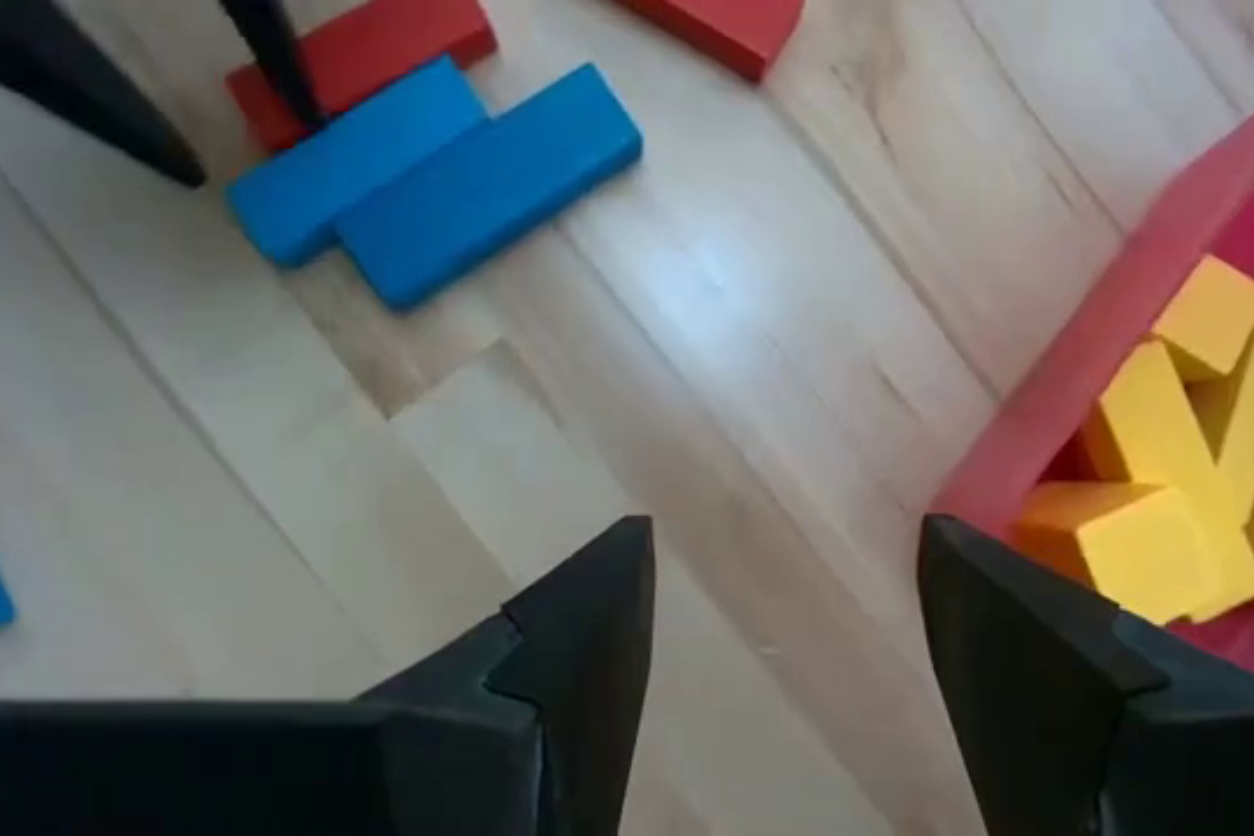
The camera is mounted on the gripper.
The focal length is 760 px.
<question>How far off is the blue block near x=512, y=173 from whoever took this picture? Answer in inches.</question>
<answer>8.7</answer>
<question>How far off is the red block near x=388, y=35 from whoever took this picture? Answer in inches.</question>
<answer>8.7</answer>
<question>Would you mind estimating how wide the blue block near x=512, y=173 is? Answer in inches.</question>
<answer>1.3</answer>
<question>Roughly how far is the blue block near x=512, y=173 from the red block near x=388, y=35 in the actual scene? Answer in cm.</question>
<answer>5.5</answer>
